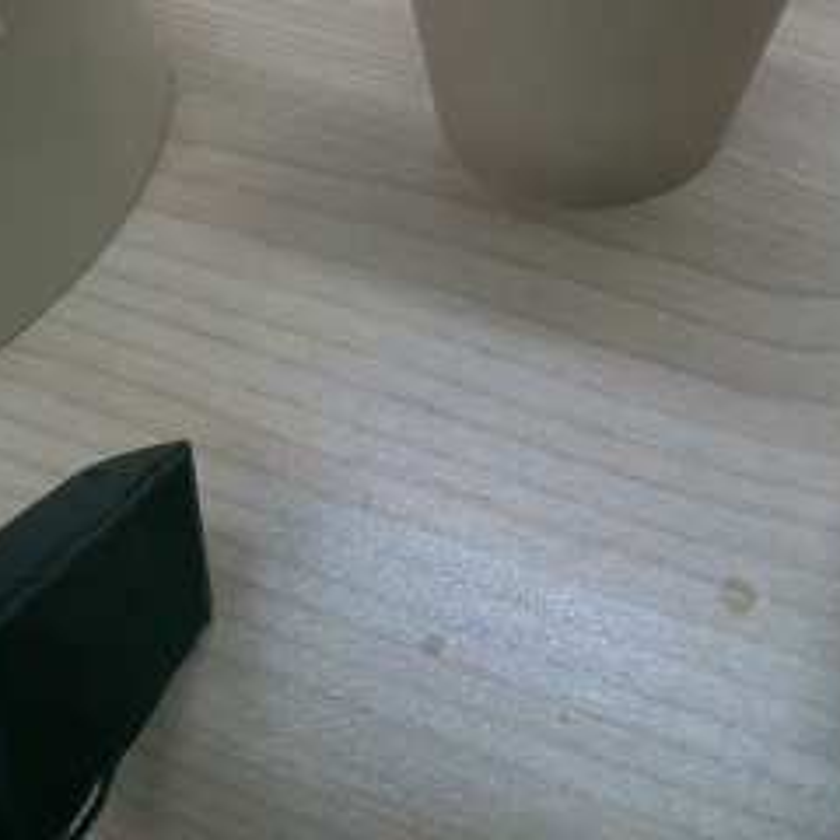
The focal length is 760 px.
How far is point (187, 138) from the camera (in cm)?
13.3
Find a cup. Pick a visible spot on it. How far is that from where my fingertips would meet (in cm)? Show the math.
Where the fingertips would meet: pixel (561, 478), depth ≈ 11.2 cm
Cup: pixel (589, 89), depth ≈ 10.2 cm
Ahead = object depth − fingertip depth = 10.2 − 11.2 = -1.0 cm
Right of the fingertips ≈ 0.3 cm
Down from the fingertips ≈ -5.3 cm
Straight-line distance = √(ahead² + right² + down²) = √((-1.0)² + 0.3² + (-5.3)²) = 5.4 cm
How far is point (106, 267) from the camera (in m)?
0.120
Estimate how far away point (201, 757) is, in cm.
8.9
